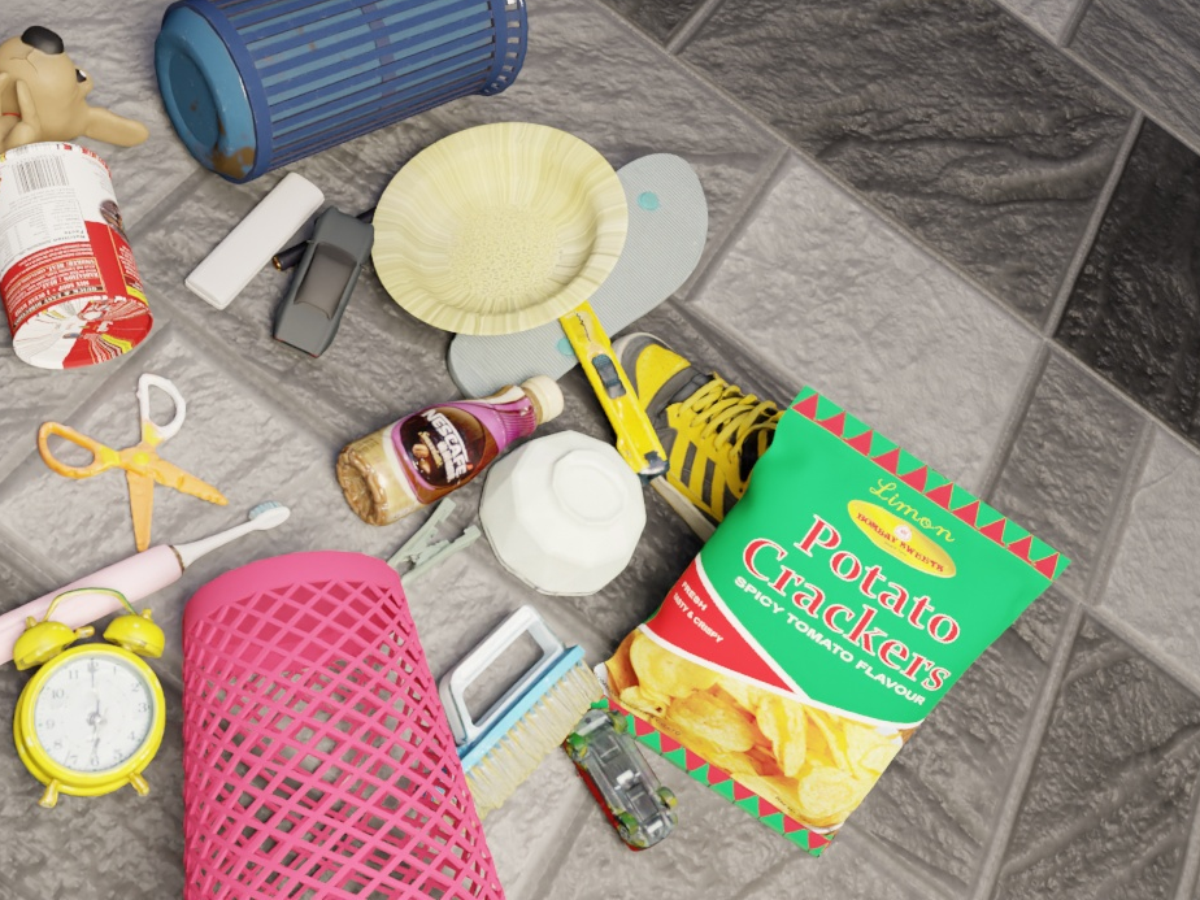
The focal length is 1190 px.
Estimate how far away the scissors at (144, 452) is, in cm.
76.1
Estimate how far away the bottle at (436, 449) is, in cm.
80.7
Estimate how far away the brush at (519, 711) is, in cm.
73.3
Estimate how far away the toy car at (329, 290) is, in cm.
83.4
